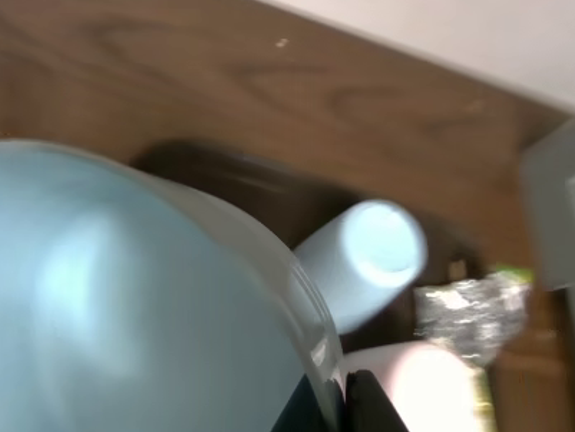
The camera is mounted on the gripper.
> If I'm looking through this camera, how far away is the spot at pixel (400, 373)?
About 24.3 centimeters
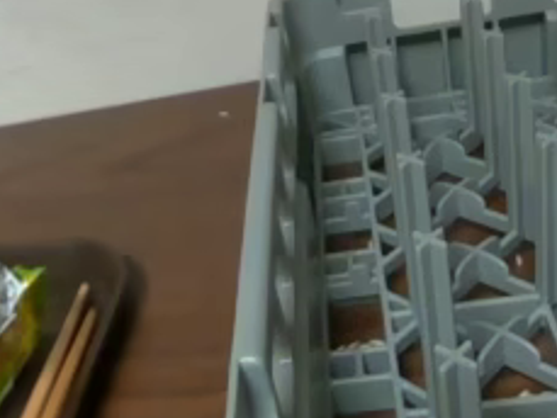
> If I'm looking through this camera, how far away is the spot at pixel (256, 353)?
About 20.5 centimeters
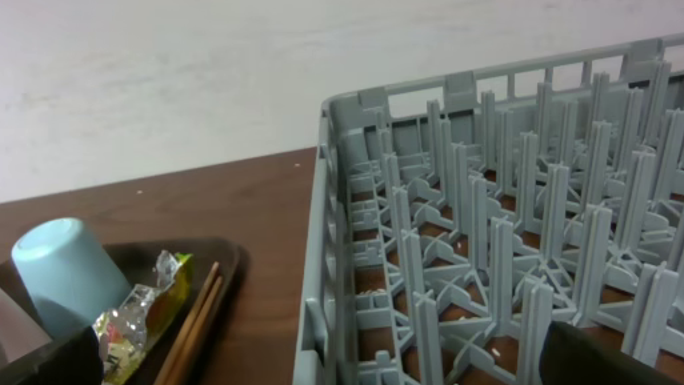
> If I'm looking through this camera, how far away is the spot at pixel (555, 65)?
About 46.6 centimeters
